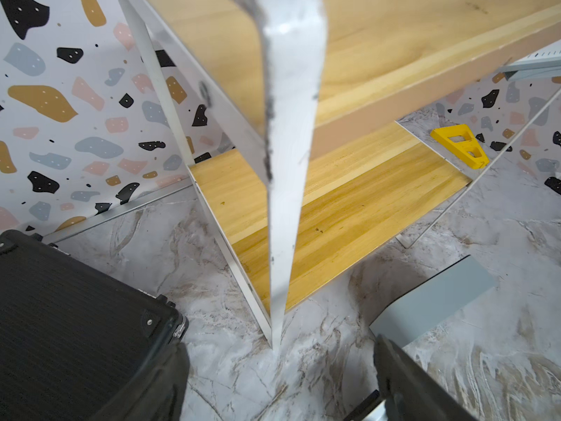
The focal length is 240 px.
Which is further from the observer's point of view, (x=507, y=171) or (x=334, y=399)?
(x=507, y=171)

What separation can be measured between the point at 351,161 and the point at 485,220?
353mm

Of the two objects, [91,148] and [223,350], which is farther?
[91,148]

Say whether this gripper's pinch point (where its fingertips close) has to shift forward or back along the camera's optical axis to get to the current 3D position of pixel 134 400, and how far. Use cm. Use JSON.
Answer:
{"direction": "back", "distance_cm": 3.0}

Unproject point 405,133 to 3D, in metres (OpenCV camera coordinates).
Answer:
(0.170, -0.098, 0.325)

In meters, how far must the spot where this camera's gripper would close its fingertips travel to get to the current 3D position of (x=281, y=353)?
0.262

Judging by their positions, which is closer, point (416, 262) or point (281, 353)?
point (281, 353)

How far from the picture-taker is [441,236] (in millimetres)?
431

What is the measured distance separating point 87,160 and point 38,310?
21.7cm

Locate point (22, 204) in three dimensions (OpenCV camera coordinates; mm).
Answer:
(-408, -9, 375)

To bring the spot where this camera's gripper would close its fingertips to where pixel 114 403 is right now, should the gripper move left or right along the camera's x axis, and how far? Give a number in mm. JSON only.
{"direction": "left", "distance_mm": 45}

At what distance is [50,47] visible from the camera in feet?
0.939

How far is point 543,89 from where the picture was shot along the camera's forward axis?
50.3 centimetres

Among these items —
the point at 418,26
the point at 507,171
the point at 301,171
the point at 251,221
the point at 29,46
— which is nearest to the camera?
the point at 301,171

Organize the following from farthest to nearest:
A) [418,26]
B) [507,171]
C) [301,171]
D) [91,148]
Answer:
1. [507,171]
2. [91,148]
3. [418,26]
4. [301,171]

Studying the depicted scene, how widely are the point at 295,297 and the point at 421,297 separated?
0.537 feet

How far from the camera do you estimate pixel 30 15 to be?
10.37 inches

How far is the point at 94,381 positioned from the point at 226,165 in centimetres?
26.3

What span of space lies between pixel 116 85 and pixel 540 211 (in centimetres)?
78.2

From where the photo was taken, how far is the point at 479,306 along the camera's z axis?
1.193 feet

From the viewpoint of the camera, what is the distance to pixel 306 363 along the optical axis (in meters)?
0.315

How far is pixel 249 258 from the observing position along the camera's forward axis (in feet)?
0.730

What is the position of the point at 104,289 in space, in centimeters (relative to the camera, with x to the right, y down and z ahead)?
(-22.7, 9.6, 30.2)

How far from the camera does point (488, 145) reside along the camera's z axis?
62.0cm

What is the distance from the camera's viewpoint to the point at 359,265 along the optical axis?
1.298 ft

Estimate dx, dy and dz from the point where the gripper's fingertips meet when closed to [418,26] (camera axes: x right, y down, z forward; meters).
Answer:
(0.053, -0.121, 0.000)

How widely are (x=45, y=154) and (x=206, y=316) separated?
32.7cm
